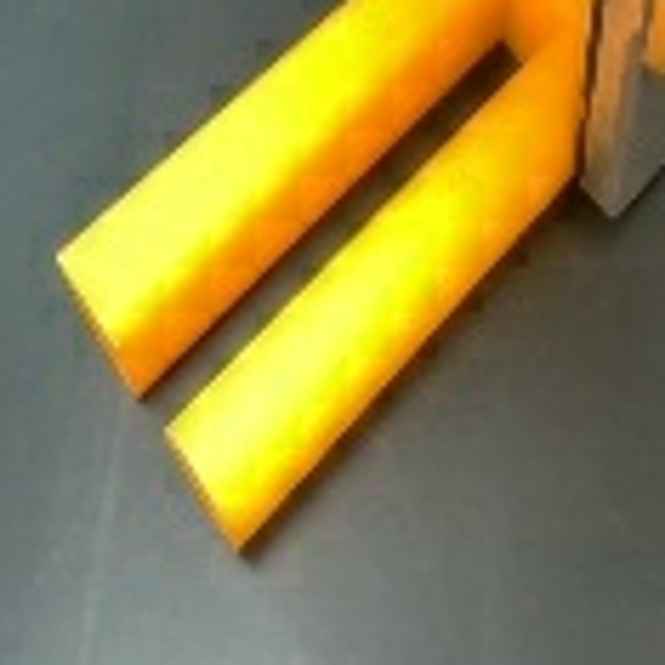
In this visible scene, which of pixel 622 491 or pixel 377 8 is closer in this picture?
pixel 622 491

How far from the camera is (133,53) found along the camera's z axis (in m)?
0.158

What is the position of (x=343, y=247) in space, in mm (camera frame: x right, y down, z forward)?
(2, -10, 145)

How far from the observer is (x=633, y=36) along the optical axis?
0.112 meters

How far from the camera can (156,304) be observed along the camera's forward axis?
0.429ft

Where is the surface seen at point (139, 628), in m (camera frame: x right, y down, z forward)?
(-0.024, 0.028, 0.121)

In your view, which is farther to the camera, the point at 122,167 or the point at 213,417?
the point at 122,167

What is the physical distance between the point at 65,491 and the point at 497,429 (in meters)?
0.059

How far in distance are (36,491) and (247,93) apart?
0.172ft

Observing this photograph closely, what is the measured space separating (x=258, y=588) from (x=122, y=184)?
0.184 feet

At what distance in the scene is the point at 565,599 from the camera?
0.115m

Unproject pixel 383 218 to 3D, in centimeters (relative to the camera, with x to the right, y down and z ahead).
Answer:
(0.8, -1.3, 13.3)

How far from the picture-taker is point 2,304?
14.2cm

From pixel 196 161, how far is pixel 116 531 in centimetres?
4.1

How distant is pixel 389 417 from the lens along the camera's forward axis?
0.128m

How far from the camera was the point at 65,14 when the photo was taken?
0.164m

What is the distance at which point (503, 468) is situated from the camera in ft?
0.403

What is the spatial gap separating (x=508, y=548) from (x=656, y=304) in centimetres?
3.7

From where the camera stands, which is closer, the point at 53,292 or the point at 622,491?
the point at 622,491

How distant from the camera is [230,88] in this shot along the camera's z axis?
15.4 centimetres

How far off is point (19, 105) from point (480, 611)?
9.9 centimetres
